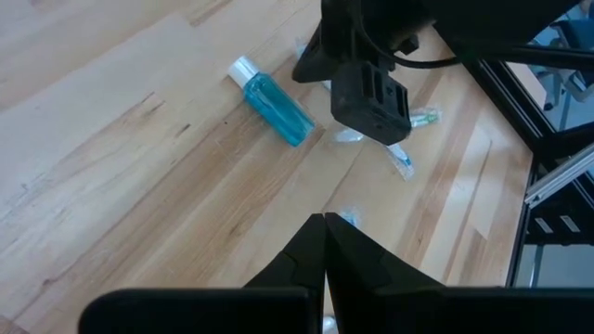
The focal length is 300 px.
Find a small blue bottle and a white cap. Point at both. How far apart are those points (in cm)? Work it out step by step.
Small blue bottle: at (269, 100), depth: about 26.9 cm
White cap: at (244, 70), depth: about 26.4 cm
Offset across the image: about 3.3 cm
Depth offset = 26.9 - 26.4 = 0.5 cm
Straight-line distance = sqrt(offset across the image^2 + depth offset^2) = sqrt(3.3^2 + 0.5^2) = 3.3 cm
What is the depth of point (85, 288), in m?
0.189
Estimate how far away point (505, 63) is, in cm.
50.5
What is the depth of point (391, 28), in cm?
18.6
